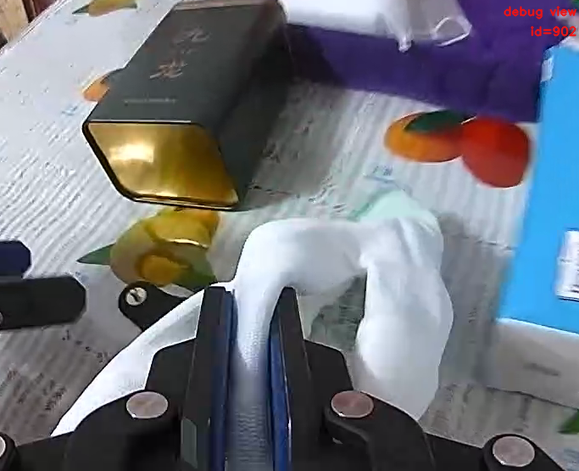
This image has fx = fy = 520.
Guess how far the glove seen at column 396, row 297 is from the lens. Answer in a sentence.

In camera coordinates, the glove seen at column 396, row 297 has a depth of 5.1 inches.

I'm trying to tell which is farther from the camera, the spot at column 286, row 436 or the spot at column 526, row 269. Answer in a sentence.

From the camera's viewpoint, the farther of the spot at column 286, row 436 and the spot at column 526, row 269 is the spot at column 526, row 269.

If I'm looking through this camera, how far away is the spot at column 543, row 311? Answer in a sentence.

The range from the camera to the spot at column 543, row 311 is 5.9 inches.

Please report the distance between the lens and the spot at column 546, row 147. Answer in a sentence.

From where the picture was taken, the spot at column 546, row 147 is about 7.5 inches away.

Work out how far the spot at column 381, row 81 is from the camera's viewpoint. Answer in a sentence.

The camera sees the spot at column 381, row 81 at a depth of 12.0 inches.

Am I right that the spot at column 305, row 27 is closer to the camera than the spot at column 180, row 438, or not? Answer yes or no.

No

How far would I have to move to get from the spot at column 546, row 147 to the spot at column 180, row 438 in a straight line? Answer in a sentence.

Between the spot at column 546, row 147 and the spot at column 180, row 438, the distance is 7.0 inches.

